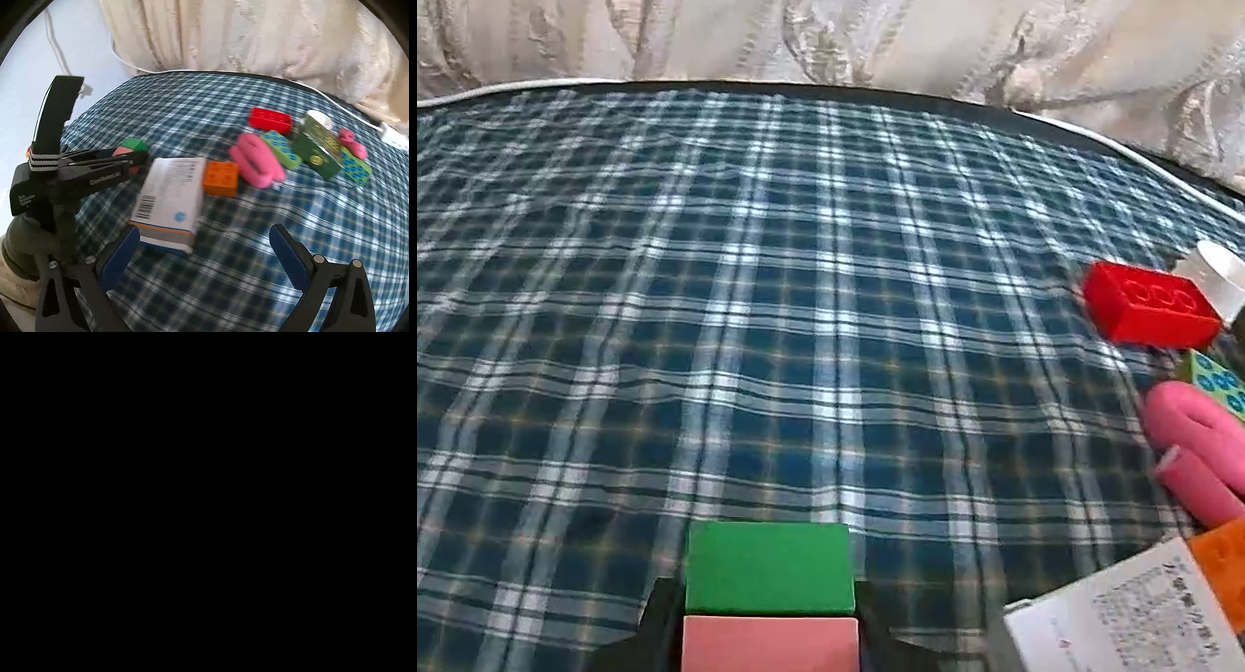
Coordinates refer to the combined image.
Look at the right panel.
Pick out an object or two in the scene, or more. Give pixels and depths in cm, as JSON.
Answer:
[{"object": "green block", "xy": [770, 568], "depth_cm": 10.1}]

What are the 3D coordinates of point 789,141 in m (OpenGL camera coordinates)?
(-0.022, 0.118, -0.333)

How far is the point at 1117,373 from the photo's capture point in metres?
0.212

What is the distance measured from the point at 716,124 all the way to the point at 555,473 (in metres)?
0.265

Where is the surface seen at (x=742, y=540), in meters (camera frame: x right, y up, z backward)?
(-0.017, -0.039, -0.105)

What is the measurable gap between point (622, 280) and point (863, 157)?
0.171 m

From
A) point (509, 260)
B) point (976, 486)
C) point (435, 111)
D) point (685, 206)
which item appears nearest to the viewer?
point (976, 486)

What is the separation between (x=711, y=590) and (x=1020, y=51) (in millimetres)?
446

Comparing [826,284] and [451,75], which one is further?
[451,75]

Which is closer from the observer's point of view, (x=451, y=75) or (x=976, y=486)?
(x=976, y=486)

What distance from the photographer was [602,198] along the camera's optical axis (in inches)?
10.25

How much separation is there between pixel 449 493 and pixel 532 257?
4.67 inches

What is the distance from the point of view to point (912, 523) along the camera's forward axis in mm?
148

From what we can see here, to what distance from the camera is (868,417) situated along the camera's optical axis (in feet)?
0.573

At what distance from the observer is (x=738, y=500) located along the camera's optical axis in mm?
145

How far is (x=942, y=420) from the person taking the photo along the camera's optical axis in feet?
0.585

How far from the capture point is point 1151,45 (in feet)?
1.188

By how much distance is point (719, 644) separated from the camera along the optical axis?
0.088 meters
